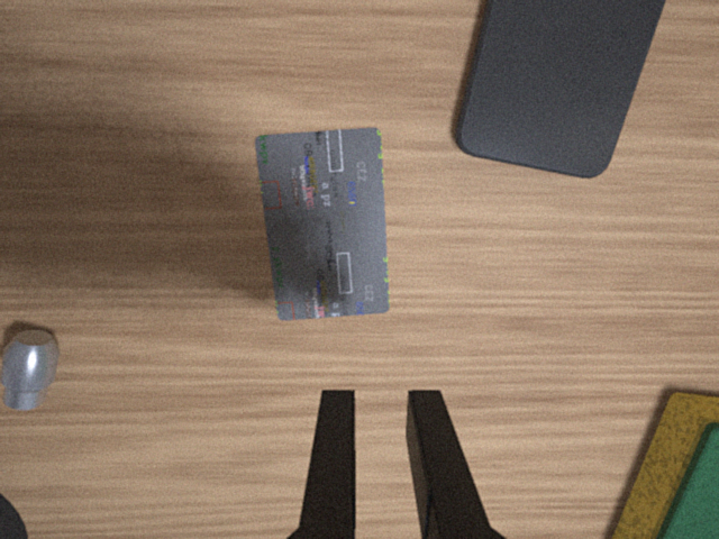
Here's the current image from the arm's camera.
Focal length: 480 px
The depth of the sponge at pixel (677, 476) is 23.8 centimeters.
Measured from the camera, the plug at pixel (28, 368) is 20.9 centimeters away.
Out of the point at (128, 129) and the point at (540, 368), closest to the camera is the point at (128, 129).
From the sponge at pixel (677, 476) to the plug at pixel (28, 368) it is 31.2 centimeters.
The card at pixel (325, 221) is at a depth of 21.4 centimeters.
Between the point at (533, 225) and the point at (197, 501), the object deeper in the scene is the point at (197, 501).
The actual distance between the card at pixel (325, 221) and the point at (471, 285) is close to 7.6 centimeters.
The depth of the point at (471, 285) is 22.8 centimeters.
